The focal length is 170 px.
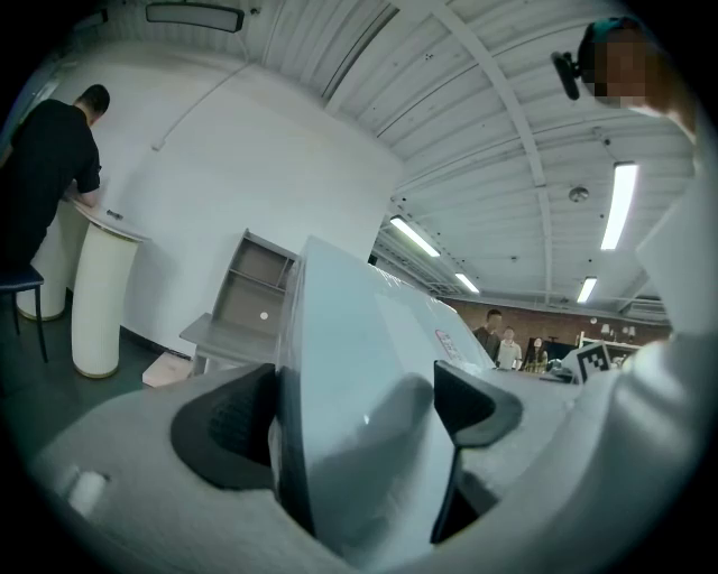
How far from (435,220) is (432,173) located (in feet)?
3.193

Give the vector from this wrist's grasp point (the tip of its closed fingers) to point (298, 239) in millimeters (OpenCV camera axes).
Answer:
(-451, -393, 1068)

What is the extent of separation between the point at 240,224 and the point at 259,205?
0.610 feet

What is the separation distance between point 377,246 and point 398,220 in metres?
2.023

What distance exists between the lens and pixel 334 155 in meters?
1.258

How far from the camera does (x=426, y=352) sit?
0.400ft

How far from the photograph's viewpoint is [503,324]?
4147 millimetres

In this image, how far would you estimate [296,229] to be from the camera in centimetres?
116.3

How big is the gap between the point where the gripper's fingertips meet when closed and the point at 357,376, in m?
0.026

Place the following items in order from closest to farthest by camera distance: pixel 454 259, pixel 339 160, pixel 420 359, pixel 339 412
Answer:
pixel 339 412, pixel 420 359, pixel 339 160, pixel 454 259

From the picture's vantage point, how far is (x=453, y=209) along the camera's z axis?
218.6 centimetres

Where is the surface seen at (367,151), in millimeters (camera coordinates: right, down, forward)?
(79, -1336, 1431)

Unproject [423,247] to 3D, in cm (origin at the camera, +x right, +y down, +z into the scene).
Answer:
(108.1, -65.2, 272.7)

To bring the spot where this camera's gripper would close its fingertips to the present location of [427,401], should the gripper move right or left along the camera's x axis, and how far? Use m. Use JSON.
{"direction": "right", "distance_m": 0.037}

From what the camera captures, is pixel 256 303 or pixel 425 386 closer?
pixel 425 386

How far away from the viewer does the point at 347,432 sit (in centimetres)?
6.3

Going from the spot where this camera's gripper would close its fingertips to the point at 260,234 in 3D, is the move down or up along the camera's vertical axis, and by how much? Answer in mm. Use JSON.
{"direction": "up", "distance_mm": 400}

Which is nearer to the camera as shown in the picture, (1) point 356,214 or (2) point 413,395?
(2) point 413,395

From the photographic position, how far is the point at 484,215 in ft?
6.648

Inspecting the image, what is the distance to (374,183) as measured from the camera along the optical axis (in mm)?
1500

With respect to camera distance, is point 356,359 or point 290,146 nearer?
point 356,359

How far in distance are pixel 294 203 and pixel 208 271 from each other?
759 mm

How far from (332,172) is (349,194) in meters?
0.240

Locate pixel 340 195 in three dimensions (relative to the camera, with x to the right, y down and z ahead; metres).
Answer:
(-0.160, -0.760, 1.324)

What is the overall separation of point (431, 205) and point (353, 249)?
1694 millimetres

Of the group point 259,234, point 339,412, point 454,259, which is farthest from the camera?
point 454,259

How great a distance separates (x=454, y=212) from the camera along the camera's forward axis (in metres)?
2.246
